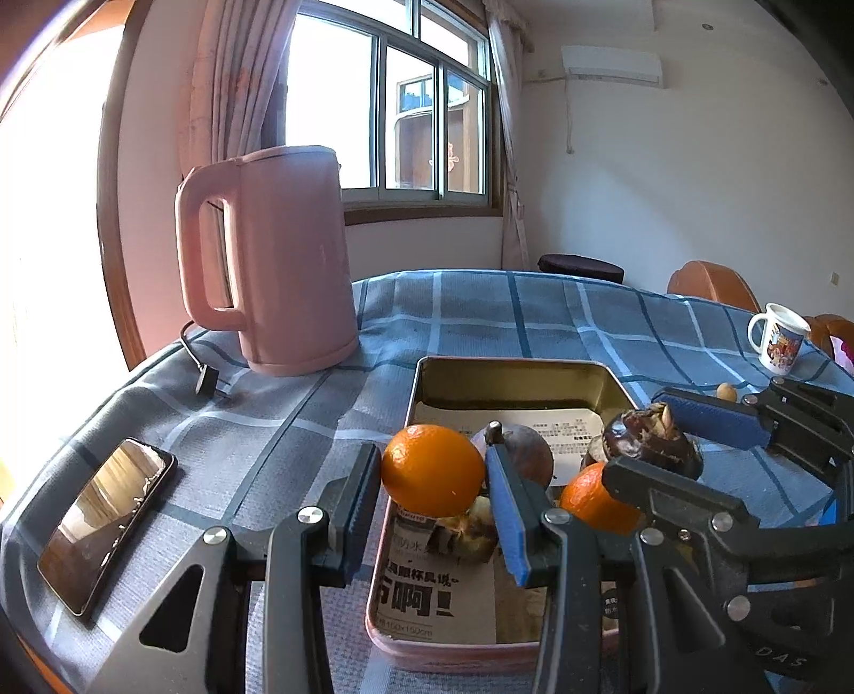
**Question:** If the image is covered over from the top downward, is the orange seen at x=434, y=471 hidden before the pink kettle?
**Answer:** no

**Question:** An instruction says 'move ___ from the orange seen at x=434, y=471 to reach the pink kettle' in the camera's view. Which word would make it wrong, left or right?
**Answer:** right

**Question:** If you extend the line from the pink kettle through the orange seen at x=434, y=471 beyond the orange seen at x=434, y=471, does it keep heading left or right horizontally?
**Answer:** right

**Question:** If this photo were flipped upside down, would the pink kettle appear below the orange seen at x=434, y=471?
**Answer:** yes

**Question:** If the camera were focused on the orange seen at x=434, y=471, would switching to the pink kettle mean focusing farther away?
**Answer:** yes

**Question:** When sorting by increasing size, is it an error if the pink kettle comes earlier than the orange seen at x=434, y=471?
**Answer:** yes

